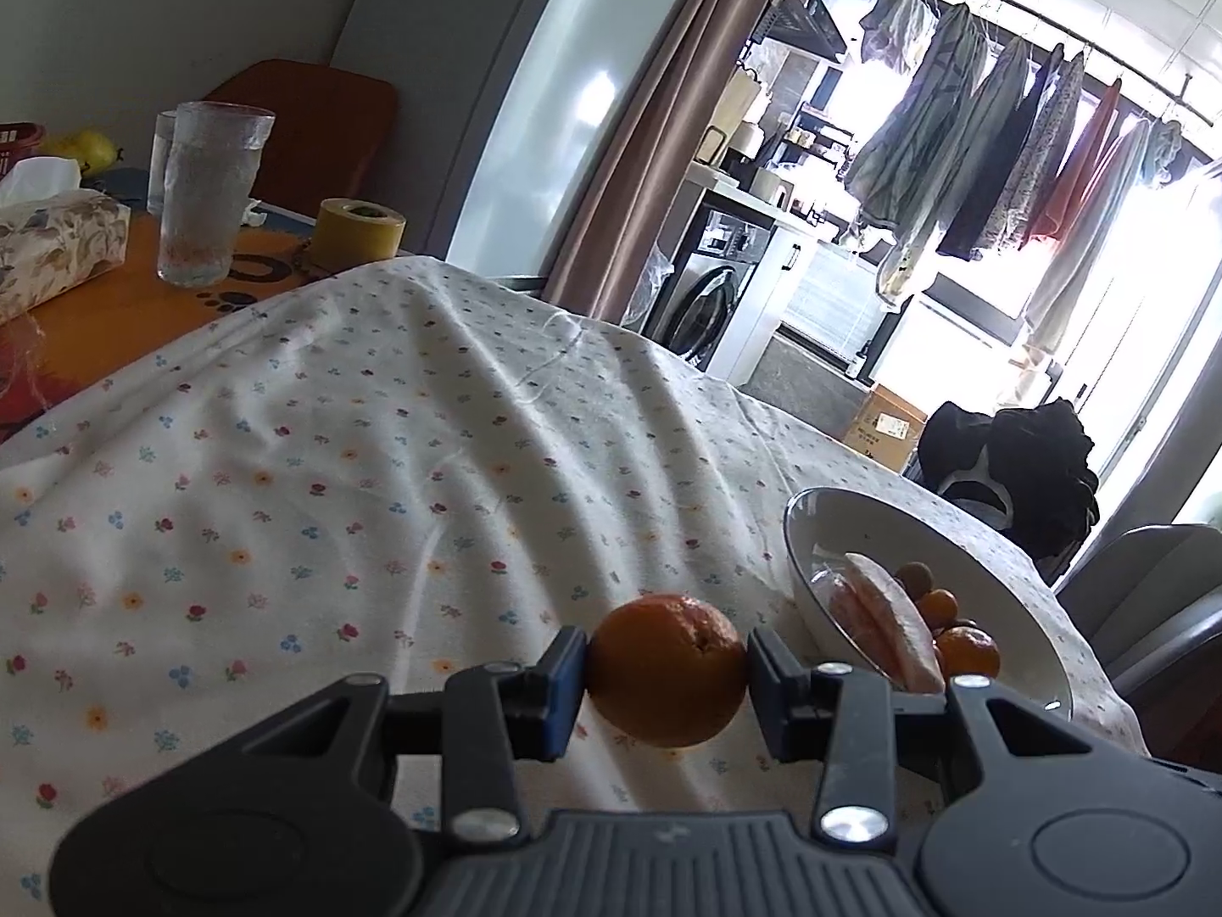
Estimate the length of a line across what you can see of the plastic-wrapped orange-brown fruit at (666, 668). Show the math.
Physical span ≈ 3.4 cm
Endpoints: (666, 594), (666, 746)
Span in the image = 746 - 594 = 152 px
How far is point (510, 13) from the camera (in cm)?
76.7
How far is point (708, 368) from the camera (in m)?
2.398
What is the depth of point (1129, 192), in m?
1.551
